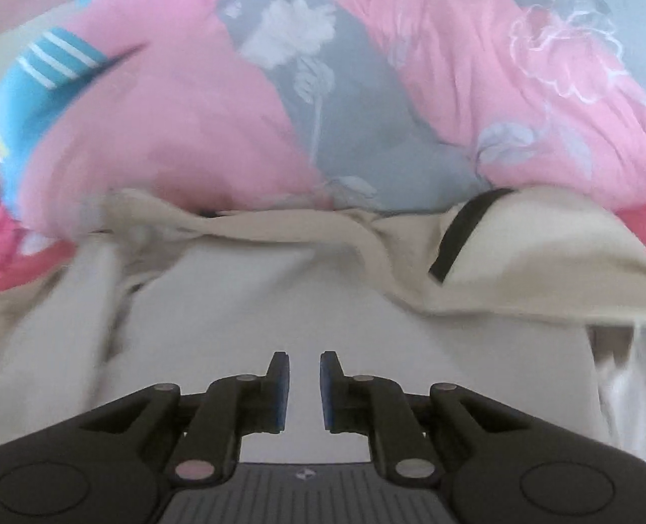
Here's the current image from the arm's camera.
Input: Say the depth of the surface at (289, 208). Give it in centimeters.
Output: ~31.0 centimeters.
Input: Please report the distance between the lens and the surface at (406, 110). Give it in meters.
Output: ~0.268 meters.
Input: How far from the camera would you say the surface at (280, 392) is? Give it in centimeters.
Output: ~9.8 centimeters.
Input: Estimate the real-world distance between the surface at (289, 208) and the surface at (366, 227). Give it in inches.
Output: ~2.8 inches.
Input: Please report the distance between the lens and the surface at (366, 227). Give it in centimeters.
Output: ~27.7 centimeters.
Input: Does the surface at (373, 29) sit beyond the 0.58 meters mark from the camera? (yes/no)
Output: No.
